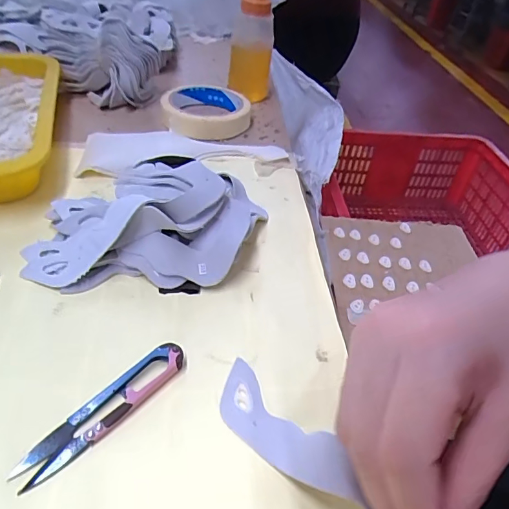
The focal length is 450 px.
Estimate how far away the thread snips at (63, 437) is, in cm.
23.7
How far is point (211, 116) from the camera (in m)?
0.488
